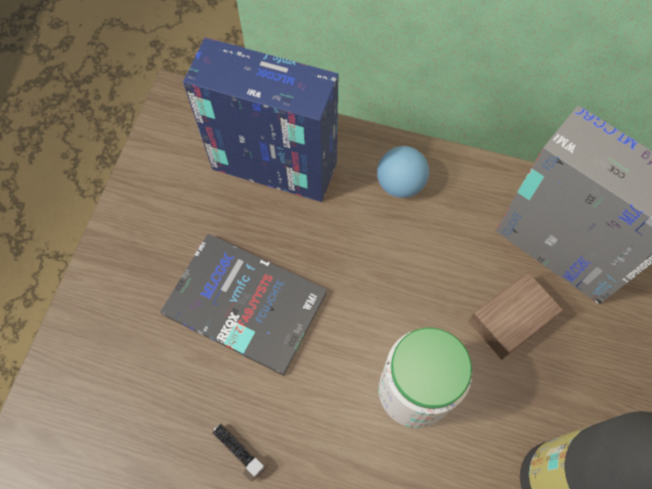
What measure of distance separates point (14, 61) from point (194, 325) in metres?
1.366

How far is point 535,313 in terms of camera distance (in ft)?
2.597

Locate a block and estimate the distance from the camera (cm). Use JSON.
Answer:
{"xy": [515, 314], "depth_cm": 79.1}

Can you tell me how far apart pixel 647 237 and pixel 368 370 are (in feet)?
1.119

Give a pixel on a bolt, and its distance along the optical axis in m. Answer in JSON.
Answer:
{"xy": [241, 454], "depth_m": 0.751}

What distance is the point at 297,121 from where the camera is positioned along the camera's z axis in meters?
0.724

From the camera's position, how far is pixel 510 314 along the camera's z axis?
79.1 cm

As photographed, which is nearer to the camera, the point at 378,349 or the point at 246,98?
the point at 246,98

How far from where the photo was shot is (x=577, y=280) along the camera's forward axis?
82.6 centimetres

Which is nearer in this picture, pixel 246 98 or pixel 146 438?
pixel 246 98

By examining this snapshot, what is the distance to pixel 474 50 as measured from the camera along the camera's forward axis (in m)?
1.185

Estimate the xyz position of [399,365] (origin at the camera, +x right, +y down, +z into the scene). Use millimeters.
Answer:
(73, 121, 666)

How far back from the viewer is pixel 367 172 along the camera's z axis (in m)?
0.907

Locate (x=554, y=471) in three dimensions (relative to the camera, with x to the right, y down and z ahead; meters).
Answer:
(0.219, 0.218, 0.641)

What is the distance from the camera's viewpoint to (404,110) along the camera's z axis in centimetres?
140.8

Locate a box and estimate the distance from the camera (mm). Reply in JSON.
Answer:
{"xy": [594, 206], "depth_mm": 692}

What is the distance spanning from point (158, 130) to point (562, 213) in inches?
21.48

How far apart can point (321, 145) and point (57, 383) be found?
424mm

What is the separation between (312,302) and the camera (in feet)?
2.700
